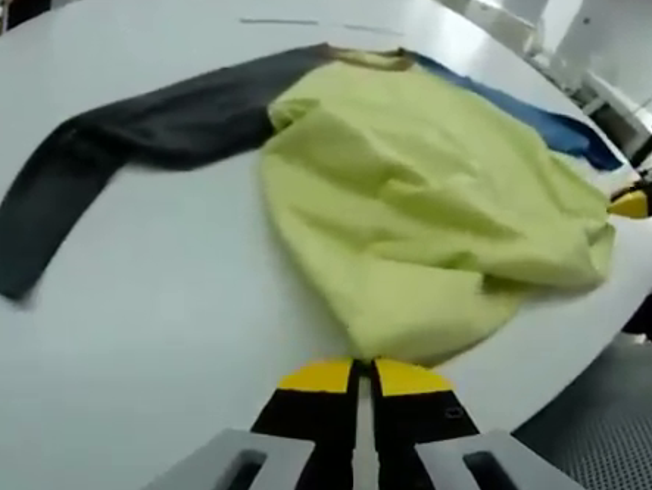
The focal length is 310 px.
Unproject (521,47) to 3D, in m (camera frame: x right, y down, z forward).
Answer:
(2.071, -2.144, 2.391)

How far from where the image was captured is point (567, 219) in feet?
0.736

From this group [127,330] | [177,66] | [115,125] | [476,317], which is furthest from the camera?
[177,66]

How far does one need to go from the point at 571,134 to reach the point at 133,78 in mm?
613

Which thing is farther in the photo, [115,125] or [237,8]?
[237,8]

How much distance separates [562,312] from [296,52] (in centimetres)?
38.3

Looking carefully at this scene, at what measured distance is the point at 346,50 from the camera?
0.348 metres

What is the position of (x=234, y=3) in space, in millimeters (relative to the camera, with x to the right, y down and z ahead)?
(-196, -465, 460)

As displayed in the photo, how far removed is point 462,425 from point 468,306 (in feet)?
0.332

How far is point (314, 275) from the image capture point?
0.535 ft

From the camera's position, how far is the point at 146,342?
0.136 meters

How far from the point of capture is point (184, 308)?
149 millimetres

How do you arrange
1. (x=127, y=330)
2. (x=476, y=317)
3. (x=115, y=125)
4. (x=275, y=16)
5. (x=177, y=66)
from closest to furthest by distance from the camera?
(x=127, y=330)
(x=476, y=317)
(x=115, y=125)
(x=177, y=66)
(x=275, y=16)

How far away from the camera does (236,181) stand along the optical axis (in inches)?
7.88

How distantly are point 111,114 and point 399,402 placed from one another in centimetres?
28.2

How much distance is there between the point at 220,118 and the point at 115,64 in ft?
0.778

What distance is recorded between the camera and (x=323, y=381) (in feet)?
0.322

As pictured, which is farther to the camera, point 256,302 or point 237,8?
point 237,8

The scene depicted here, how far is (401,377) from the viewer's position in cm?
10.0

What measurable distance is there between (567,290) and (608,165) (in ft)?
1.113

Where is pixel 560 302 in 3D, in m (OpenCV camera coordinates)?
(0.173, 0.046, 0.184)

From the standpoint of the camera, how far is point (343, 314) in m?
0.145

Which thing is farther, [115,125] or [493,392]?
[115,125]
